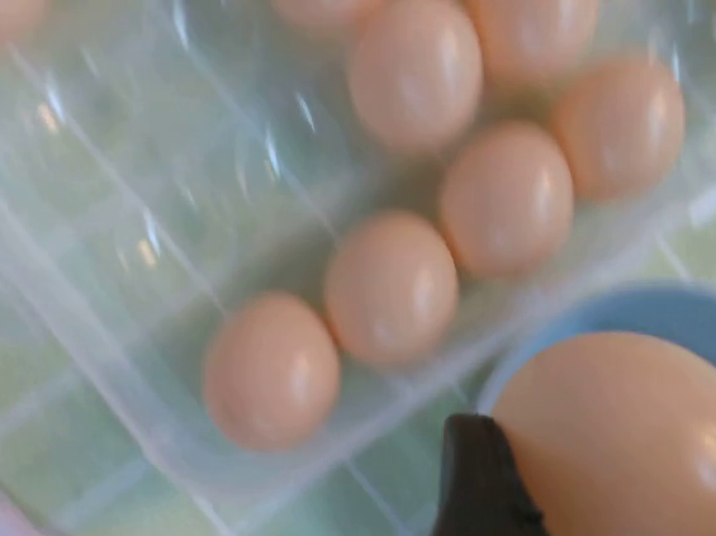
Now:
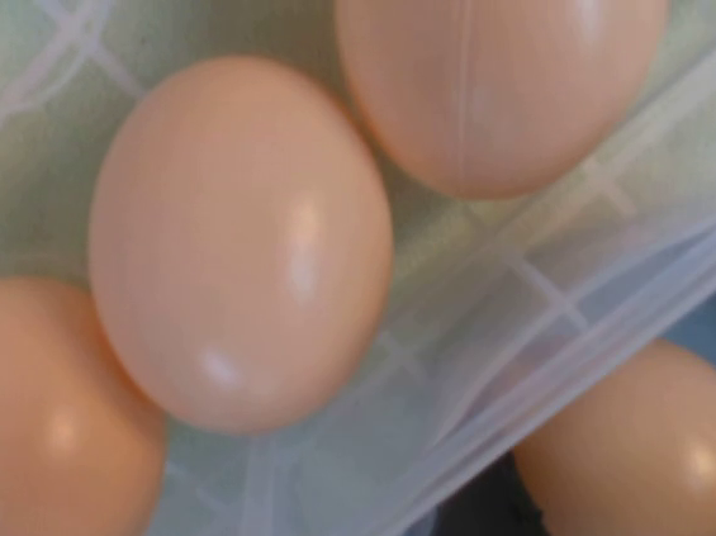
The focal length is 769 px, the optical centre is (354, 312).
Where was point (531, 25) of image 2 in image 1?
[531, 209]
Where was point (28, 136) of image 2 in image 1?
[280, 249]
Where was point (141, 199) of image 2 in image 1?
[369, 262]
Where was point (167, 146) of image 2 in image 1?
[381, 242]
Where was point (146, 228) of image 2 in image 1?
[370, 273]
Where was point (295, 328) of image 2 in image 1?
[429, 321]
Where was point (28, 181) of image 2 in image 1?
[274, 271]
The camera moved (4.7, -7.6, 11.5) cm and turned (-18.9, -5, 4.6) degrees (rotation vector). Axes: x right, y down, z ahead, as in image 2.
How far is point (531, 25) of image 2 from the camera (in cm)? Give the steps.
Same point in image 1: (531, 209)
Lens distortion: small
Without the rotation = (531, 209) rotated by (18.9, 5, -4.6) degrees = (607, -98)
Shift in y = -98 - 25 = -123 px
Pixels from centre = -98 - 312 = -410 px
Depth = (focal length * move down - pixels from centre * move ahead) / shift = (769 * (-7.6) - (-410) * 11.5) / (-123) = (-5844.4 - (-4715)) / (-123) = -1129.4 / (-123) = 9.2 cm
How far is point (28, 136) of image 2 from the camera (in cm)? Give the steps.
Same point in image 1: (280, 249)
Lens distortion: small
Without the rotation = (280, 249) rotated by (18.9, 5, -4.6) degrees = (328, -18)
Shift in x = 328 - 28 = 300 px
Pixels from centre = 328 - 354 = -26 px
Depth = (focal length * move right - pixels from centre * move ahead) / shift = (769 * 4.7 - (-26) * 11.5) / 300 = (3614.3 - (-299)) / 300 = 3913.3 / 300 = 13.0 cm
